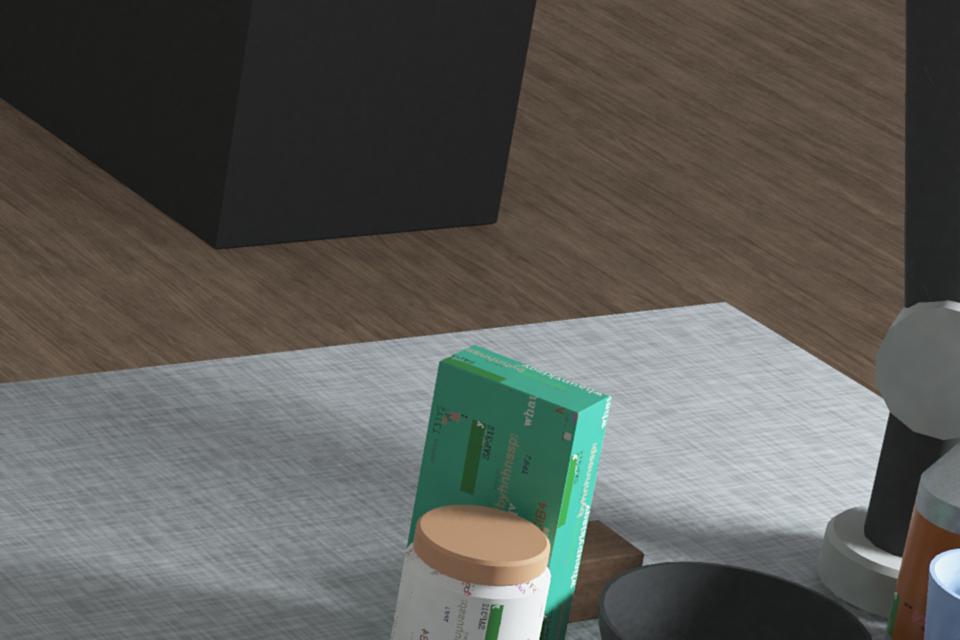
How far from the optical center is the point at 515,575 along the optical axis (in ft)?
6.767

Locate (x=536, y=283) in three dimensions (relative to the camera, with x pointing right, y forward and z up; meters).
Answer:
(0.074, 4.999, 0.048)

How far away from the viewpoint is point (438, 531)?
208.1cm

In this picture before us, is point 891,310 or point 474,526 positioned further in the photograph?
point 891,310

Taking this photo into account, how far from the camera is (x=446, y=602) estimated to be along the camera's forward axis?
2.063 metres

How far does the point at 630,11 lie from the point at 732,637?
4.101 meters

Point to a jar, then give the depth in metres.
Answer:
(473, 577), 2.058 metres

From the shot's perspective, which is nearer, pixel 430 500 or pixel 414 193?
pixel 430 500

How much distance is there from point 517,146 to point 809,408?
9.510 feet

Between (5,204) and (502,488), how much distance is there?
9.511ft

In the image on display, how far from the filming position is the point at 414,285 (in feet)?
16.136

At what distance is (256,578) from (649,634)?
23.5 cm

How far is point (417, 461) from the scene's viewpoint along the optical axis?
243.6 cm

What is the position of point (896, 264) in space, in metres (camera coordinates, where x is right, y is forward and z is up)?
(0.582, 5.306, 0.078)

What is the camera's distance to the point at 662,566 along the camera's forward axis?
2.198m

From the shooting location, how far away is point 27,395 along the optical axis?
2.431 m

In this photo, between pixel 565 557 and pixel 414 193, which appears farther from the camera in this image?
pixel 414 193

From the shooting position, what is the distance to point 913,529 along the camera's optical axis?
2249mm
